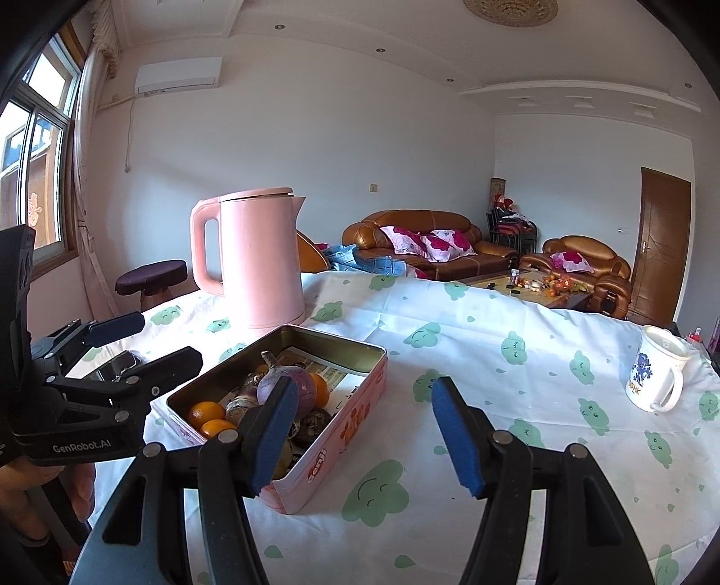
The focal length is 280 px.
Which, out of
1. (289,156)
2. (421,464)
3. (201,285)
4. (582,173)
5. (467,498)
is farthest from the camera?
(582,173)

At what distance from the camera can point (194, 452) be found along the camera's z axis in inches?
2.68

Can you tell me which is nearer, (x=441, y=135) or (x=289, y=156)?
(x=289, y=156)

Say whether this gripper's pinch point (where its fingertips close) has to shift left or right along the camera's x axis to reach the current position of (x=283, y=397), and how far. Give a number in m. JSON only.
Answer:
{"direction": "left", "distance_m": 0.033}

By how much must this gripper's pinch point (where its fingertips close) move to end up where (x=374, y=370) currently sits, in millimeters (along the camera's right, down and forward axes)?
(10, 23, 139)

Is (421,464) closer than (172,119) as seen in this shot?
Yes

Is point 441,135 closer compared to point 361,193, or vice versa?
point 361,193

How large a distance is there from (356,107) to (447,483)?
325.3cm

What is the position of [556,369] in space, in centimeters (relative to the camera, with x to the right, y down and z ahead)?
(28.5, 8.7, 32.9)

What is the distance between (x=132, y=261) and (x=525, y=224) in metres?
4.820

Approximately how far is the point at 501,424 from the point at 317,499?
19.4cm

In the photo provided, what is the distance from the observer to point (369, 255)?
89.71 inches

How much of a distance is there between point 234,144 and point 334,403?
2.555 metres

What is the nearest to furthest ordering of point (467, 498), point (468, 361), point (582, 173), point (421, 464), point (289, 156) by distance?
point (467, 498), point (421, 464), point (468, 361), point (289, 156), point (582, 173)

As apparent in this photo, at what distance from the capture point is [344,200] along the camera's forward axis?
2.743m

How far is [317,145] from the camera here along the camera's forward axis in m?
2.377

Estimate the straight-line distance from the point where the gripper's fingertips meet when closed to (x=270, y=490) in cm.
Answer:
10.4

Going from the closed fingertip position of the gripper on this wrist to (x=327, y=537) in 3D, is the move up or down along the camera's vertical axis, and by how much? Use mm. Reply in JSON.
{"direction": "down", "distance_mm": 123}

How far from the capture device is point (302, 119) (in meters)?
2.190

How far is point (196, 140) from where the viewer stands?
1741 mm

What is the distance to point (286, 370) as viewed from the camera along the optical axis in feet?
0.722

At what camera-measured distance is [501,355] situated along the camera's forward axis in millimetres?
371

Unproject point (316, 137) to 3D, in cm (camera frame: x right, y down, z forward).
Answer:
(-47.3, -172.0, 234.0)

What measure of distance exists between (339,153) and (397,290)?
2.608 metres

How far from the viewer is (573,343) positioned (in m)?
0.344

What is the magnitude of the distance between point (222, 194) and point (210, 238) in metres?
0.405

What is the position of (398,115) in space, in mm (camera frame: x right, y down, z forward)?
(414, -2342, 2718)
